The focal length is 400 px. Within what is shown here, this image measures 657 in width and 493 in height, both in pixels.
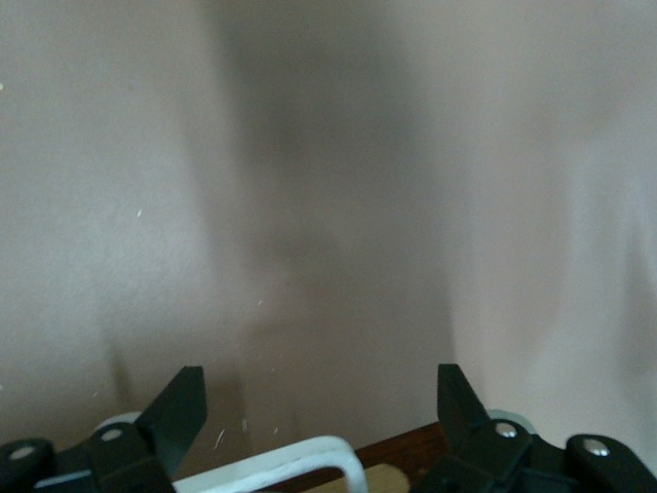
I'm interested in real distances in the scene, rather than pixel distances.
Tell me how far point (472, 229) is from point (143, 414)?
293 mm

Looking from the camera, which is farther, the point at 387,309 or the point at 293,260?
the point at 387,309

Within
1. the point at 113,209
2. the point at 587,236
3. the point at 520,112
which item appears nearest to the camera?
the point at 113,209

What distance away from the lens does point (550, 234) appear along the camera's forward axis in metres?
0.364

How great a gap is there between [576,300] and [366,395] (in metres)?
0.226

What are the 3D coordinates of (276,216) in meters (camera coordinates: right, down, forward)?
(-0.041, -0.026, 0.294)

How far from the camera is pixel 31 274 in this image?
25.7cm

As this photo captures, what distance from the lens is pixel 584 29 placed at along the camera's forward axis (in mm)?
342

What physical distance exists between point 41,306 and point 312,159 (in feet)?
0.687

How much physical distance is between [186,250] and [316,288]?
100 millimetres

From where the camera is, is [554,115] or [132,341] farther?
[554,115]

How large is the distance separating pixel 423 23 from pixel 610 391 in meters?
0.408

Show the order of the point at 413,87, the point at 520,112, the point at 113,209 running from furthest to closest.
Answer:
the point at 520,112, the point at 413,87, the point at 113,209

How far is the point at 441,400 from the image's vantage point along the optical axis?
5.87 inches

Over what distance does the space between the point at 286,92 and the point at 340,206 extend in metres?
0.091

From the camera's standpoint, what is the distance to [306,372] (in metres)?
0.318

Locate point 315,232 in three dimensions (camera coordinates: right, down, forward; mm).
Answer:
(-12, -14, 304)

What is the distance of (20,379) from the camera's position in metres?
0.265

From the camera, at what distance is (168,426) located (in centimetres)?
11.9

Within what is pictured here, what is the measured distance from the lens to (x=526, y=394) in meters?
0.384

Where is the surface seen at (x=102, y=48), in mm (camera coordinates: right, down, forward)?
(-145, -128, 249)

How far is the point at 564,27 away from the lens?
1.104 feet

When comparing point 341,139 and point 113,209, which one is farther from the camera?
point 341,139
